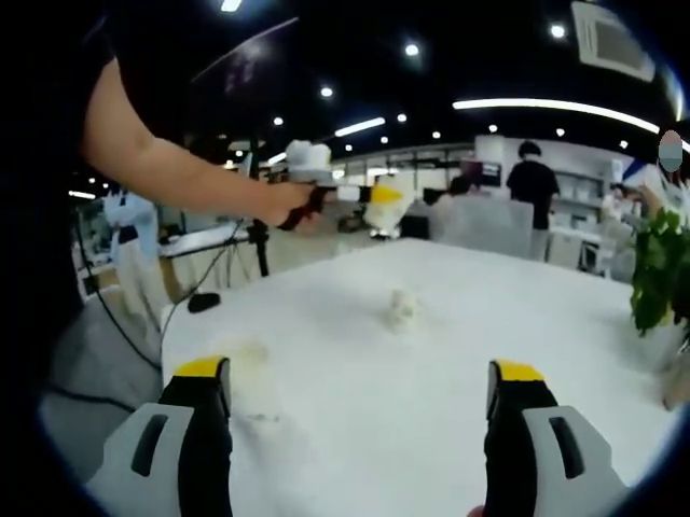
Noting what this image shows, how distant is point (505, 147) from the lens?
147.45 inches

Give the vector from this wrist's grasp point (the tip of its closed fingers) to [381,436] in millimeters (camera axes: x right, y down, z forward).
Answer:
(16, 138, 69)

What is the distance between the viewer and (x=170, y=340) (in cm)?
33.6

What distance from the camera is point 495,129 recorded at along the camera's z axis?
3.510m

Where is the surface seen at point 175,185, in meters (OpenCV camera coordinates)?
(-0.241, -0.102, 0.220)

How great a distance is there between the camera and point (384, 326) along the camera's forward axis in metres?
0.428

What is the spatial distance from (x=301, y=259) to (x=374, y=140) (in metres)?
3.756

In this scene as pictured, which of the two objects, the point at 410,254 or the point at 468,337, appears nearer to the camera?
the point at 468,337

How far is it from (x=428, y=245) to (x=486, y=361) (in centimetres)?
87.7

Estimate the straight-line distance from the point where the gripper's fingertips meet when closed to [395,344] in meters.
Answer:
0.263

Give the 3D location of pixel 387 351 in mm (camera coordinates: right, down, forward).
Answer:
(51, 146, 351)

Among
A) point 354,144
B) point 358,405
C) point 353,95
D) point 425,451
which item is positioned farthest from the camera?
point 354,144

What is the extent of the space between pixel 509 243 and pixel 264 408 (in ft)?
3.635

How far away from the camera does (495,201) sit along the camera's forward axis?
3.060ft

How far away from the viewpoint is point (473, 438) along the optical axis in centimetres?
17.1

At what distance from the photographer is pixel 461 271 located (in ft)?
2.349

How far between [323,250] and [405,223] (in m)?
1.763

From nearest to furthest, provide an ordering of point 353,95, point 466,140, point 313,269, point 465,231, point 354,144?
point 313,269 → point 465,231 → point 353,95 → point 466,140 → point 354,144

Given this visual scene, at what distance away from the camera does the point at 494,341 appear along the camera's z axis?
0.342 meters

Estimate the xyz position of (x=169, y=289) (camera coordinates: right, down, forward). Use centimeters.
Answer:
(-146.7, 21.4, 134.7)

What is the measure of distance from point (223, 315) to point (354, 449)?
1.392ft

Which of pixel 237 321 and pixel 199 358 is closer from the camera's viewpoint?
pixel 199 358

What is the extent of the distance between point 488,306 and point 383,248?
2.121 ft

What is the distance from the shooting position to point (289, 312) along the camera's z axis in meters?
0.487

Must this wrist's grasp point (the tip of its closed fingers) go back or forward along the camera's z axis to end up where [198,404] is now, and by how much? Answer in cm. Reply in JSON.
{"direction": "back", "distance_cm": 7.0}

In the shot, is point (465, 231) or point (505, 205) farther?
point (465, 231)

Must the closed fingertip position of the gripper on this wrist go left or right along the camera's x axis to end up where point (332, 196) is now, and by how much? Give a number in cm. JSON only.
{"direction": "left", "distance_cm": 4.7}
